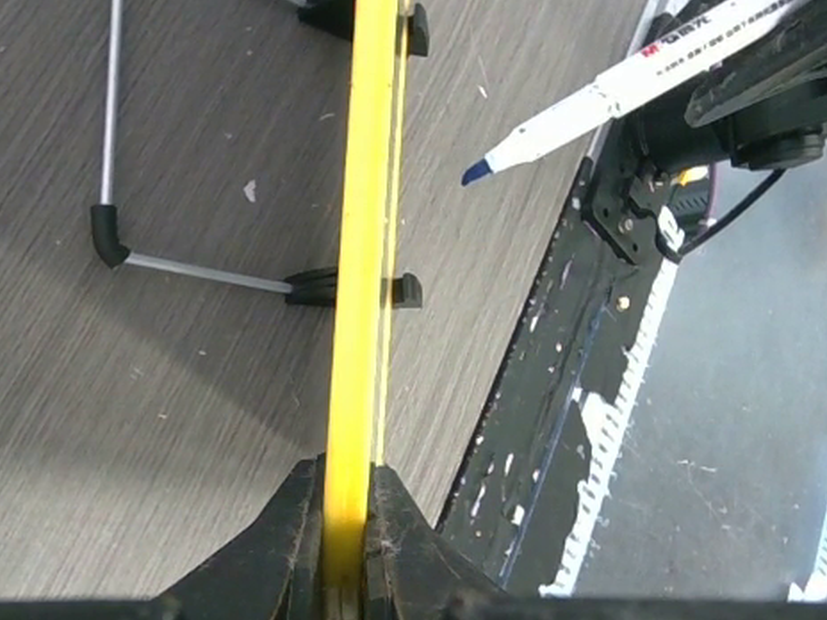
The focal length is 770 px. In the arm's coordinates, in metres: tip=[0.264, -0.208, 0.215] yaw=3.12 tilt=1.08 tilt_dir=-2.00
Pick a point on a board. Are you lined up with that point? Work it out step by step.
Board: pixel (371, 24)
Going straight down, the gripper lands at: (51, 460)
Error right in the picture ≈ -0.017 m, ignoring height (the point only appears right of the landing spot because of the viewpoint)
Error up in the picture ≈ 0.071 m
Picture right, in the arm's axes = (cos(yaw), sin(yaw)) = (cos(3.12), sin(3.12)) = (-1.000, 0.022)
Picture up, in the arm's axes = (-sin(yaw), cos(yaw)) = (-0.022, -1.000)
Move = error right * picture right + error up * picture up = -0.017 * (-1.000, 0.022) + 0.071 * (-0.022, -1.000) = (0.015, -0.071) m
New position = tip + move = (0.264, -0.208) + (0.015, -0.071) = (0.279, -0.279) m
Length of the move = sqrt(0.015^2 + (-0.071)^2) = 0.073 m
Lined up (within 0.02 m)? 0.073 >= 0.02, so no
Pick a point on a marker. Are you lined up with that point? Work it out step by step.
Marker: pixel (717, 34)
Going straight down, the gripper lands at: (51, 460)
Error right in the picture ≈ 0.064 m
Error up in the picture ≈ 0.090 m
Picture right, in the arm's axes = (cos(yaw), sin(yaw)) = (cos(3.12), sin(3.12)) = (-1.000, 0.022)
Picture up, in the arm's axes = (-sin(yaw), cos(yaw)) = (-0.022, -1.000)
Move = error right * picture right + error up * picture up = 0.064 * (-1.000, 0.022) + 0.090 * (-0.022, -1.000) = (-0.066, -0.089) m
New position = tip + move = (0.264, -0.208) + (-0.066, -0.089) = (0.198, -0.297) m
Length of the move = sqrt((-0.066)^2 + (-0.089)^2) = 0.111 m
Lined up (within 0.02 m)? 0.111 >= 0.02, so no
